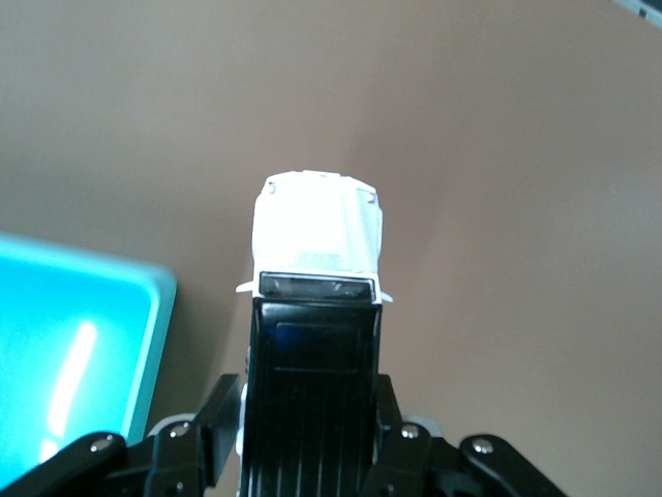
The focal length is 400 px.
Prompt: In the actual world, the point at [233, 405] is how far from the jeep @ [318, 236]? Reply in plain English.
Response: The point at [233, 405] and the jeep @ [318, 236] are 6.9 cm apart.

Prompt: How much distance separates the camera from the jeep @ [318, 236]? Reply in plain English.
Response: Relative to the camera, the jeep @ [318, 236] sits at a depth of 13.9 cm.

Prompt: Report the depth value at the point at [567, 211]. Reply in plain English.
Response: The distance between the camera and the point at [567, 211] comes out to 37.3 cm.

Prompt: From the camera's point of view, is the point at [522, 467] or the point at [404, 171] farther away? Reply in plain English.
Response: Between the point at [404, 171] and the point at [522, 467], the object deeper in the scene is the point at [404, 171].

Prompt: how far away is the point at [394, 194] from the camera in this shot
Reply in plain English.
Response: From the lens, the point at [394, 194] is about 34.1 cm away.

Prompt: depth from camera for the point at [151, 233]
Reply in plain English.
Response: The point at [151, 233] is at a depth of 30.6 cm.

